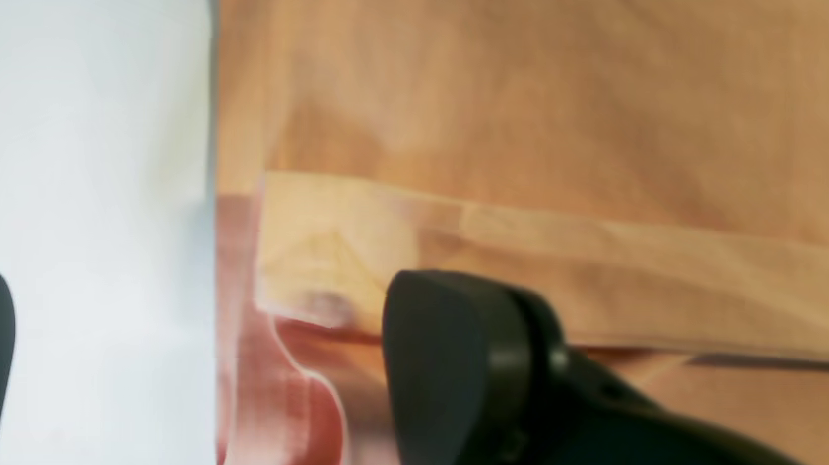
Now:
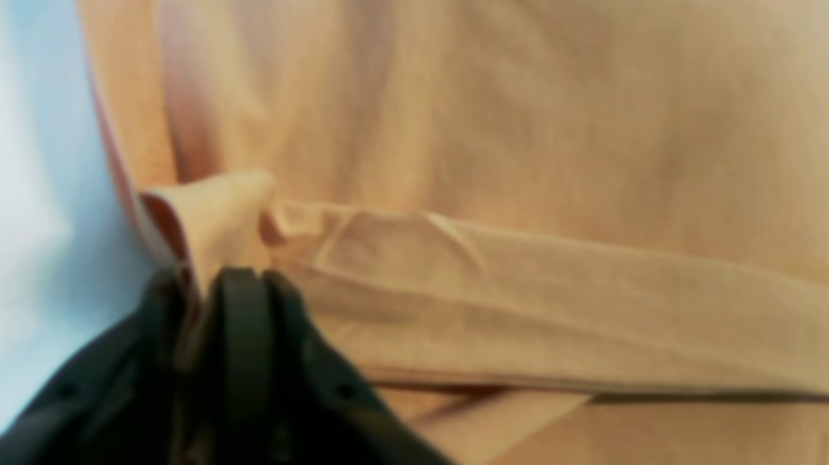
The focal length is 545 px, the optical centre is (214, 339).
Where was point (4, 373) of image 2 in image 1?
out of view
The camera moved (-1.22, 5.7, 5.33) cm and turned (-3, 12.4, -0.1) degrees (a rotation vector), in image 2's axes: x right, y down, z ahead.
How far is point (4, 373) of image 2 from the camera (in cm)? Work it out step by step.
In image 1: out of view, so can't triangulate
Depth ≈ 10.1 cm
